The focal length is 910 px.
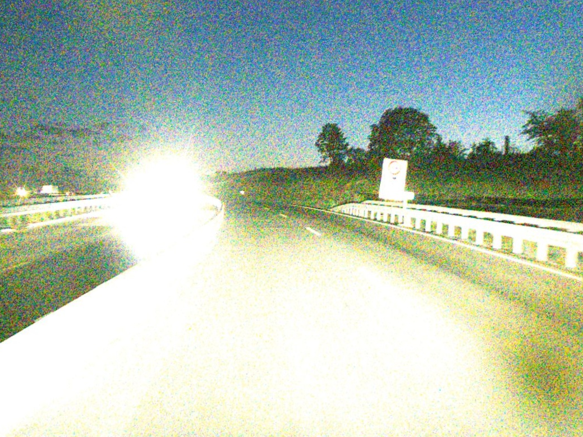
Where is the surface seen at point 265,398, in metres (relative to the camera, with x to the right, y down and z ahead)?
(-0.19, 1.26, 6.72)

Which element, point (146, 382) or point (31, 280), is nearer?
point (146, 382)

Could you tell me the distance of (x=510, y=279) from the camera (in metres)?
15.6

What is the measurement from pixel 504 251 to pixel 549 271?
20.3ft

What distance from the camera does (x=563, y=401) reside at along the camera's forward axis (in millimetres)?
6642

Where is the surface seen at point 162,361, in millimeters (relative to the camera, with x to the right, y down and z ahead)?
(-1142, 1202, 8092)

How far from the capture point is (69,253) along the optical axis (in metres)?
20.7

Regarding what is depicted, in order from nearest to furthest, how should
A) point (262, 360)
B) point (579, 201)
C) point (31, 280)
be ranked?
1. point (262, 360)
2. point (31, 280)
3. point (579, 201)

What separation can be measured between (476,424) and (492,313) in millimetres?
5467

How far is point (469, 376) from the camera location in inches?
297

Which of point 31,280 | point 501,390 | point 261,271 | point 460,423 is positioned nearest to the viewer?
point 460,423

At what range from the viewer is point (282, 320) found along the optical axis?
34.8 feet

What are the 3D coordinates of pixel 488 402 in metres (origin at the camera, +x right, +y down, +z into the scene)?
(1.43, 1.27, 6.61)

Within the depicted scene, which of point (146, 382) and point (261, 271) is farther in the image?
point (261, 271)

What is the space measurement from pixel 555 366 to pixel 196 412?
3.44m

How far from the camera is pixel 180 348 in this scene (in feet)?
28.7

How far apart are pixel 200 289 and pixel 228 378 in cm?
633

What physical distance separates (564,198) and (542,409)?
3939cm

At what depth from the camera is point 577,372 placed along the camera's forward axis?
7.73 m

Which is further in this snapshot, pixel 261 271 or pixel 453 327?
pixel 261 271

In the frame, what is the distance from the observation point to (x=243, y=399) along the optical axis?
6.66 meters

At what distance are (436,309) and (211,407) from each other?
5.82m

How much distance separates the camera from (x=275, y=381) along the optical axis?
722 cm
